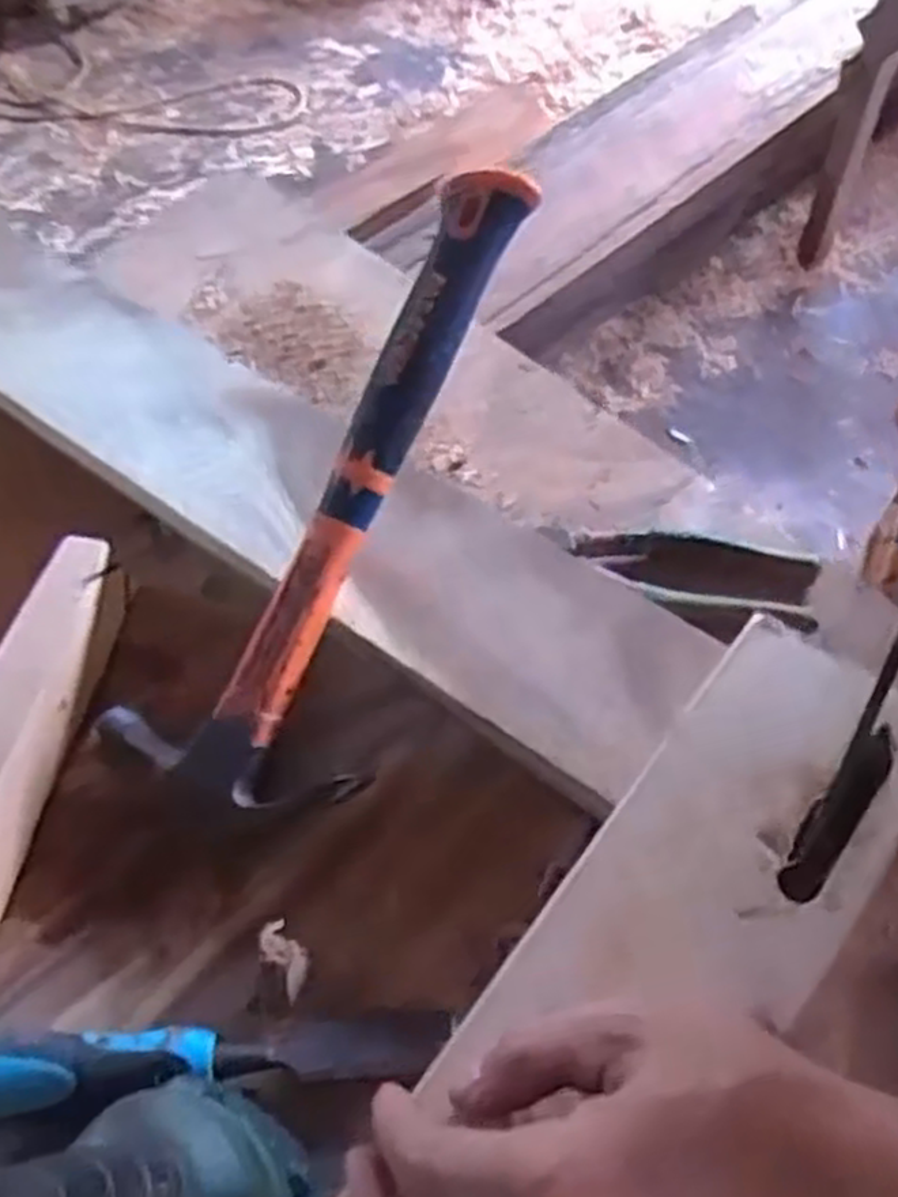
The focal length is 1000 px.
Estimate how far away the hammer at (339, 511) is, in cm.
45.6
